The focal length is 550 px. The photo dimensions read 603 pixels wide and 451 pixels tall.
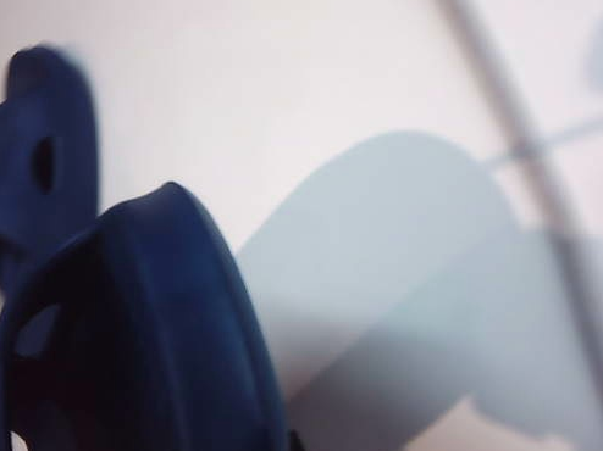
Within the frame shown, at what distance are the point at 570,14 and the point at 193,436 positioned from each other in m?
0.17

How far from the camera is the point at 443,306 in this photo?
0.20 metres

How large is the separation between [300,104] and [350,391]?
0.424 feet

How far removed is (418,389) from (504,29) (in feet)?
0.43

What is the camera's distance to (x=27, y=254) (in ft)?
1.14

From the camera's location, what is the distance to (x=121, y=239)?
0.355 feet

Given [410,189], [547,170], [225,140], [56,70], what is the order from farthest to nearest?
[56,70], [225,140], [410,189], [547,170]

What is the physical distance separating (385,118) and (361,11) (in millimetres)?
47

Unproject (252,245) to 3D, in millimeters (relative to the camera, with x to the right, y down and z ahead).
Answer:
(-25, 10, 276)

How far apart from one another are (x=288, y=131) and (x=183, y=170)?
86 millimetres

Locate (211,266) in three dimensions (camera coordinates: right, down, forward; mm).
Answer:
(-15, 7, 92)

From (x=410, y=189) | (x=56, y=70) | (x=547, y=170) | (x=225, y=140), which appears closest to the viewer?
(x=547, y=170)

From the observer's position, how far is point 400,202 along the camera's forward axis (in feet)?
0.71

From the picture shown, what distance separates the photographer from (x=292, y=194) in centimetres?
25.7

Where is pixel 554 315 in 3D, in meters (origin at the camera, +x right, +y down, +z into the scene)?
(0.080, 0.028, 0.176)

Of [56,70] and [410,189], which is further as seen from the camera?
[56,70]

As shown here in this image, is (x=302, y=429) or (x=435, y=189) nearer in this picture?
(x=435, y=189)

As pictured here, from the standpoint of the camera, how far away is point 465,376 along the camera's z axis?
0.20 metres

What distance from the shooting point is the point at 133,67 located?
364 millimetres

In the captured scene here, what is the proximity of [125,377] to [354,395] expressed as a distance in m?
0.11

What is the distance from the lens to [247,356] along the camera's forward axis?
0.274 ft

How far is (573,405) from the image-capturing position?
0.565ft
